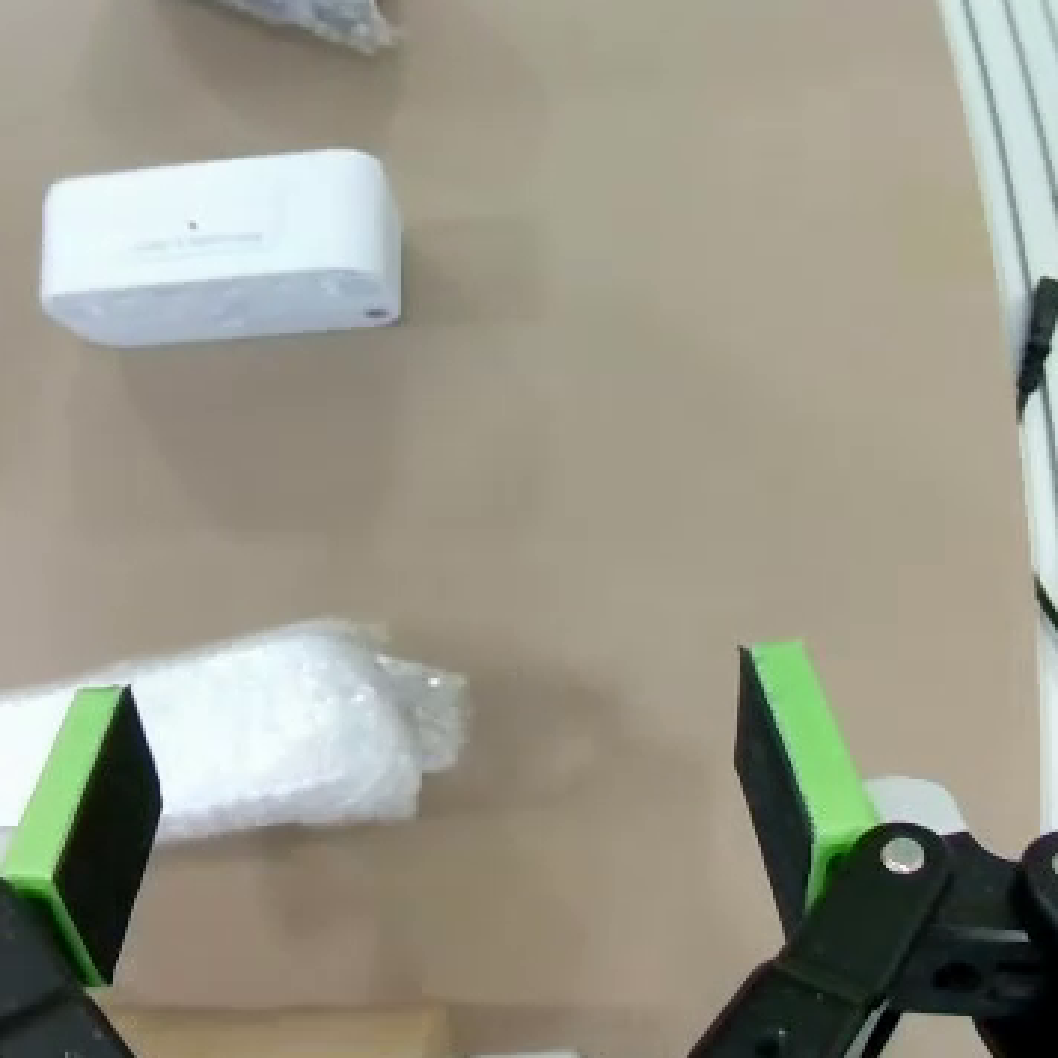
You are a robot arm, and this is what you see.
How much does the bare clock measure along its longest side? Roughly 14 cm
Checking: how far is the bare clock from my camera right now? Roughly 38 cm
